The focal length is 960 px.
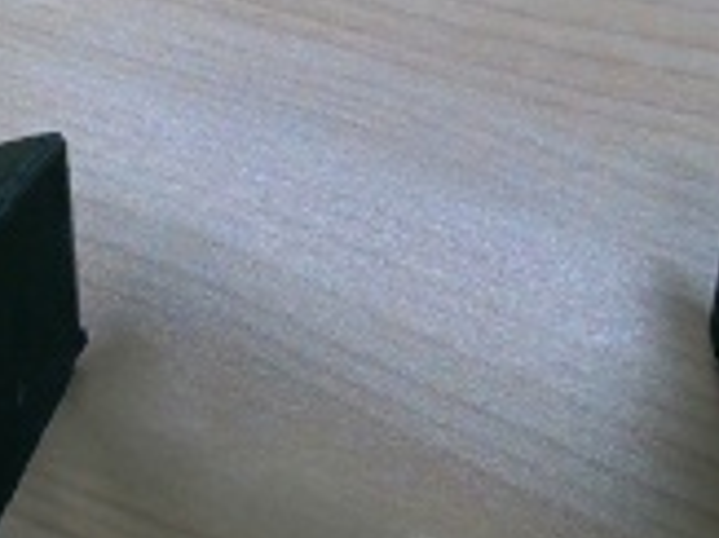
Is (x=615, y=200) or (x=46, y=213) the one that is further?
(x=615, y=200)

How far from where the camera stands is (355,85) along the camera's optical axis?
12.0 cm

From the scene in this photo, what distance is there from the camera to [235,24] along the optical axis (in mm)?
124

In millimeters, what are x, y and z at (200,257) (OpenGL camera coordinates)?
(-18, 1, -111)

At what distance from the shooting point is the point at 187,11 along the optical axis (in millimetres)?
125

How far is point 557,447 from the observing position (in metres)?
0.10

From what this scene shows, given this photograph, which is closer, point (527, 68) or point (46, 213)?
point (46, 213)

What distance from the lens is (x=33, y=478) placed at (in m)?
0.10

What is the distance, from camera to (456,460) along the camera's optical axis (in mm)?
102

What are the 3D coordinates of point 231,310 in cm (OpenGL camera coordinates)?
(-1.4, -0.5, -10.8)

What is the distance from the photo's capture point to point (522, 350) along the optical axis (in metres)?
0.11

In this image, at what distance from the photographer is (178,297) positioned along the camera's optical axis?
4.29 inches

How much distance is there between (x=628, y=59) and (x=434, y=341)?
0.04 m

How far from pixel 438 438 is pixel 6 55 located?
74 millimetres

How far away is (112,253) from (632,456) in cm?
6.1

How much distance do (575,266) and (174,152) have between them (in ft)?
0.16

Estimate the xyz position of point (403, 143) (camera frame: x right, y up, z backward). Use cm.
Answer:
(0.5, 1.5, -11.6)

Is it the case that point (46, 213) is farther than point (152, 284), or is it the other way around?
point (152, 284)

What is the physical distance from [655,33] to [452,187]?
3.5 centimetres

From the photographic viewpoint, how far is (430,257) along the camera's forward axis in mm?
111
